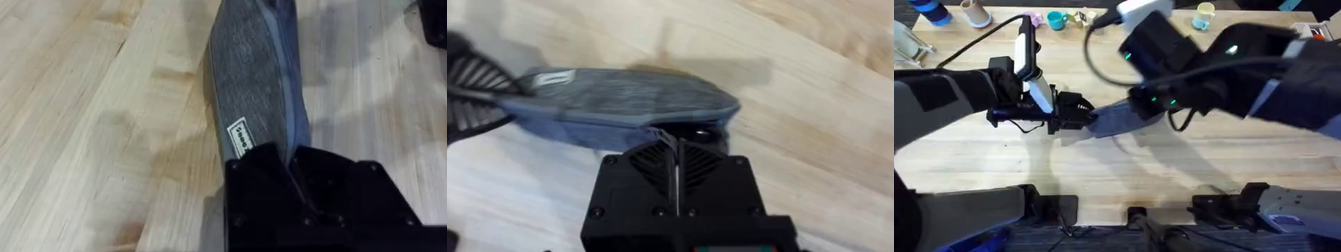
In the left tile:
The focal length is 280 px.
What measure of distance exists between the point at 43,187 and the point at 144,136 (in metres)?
0.094

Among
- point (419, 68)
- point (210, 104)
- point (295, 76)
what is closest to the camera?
point (295, 76)

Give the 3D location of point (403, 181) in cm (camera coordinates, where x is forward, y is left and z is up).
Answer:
(28.4, -18.1, -5.5)

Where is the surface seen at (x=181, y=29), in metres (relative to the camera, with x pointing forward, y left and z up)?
(0.342, 0.051, 0.119)

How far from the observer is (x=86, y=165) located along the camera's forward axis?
246mm

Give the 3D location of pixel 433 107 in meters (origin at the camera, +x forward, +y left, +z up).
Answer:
(0.337, -0.250, 0.021)

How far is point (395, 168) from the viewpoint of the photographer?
290mm

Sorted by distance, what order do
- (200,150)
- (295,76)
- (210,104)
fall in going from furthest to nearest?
(210,104) > (200,150) > (295,76)

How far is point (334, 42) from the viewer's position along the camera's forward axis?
36.9 cm

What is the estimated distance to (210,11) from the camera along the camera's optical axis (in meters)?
0.364

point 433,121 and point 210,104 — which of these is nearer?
point 210,104

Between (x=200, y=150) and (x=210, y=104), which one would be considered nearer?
(x=200, y=150)

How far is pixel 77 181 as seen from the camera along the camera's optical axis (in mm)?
238

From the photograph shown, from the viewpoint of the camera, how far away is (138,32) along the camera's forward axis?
330mm

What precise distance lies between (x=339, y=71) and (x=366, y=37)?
82 millimetres

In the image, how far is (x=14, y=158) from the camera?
240 mm

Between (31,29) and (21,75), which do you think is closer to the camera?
(21,75)

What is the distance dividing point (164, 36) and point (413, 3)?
0.388 m

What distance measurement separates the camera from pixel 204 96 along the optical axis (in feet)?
0.980

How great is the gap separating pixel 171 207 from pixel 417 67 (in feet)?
1.165

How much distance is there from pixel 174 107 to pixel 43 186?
0.134 metres

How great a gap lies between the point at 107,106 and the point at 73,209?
0.102 m

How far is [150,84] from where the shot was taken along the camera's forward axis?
11.66 inches
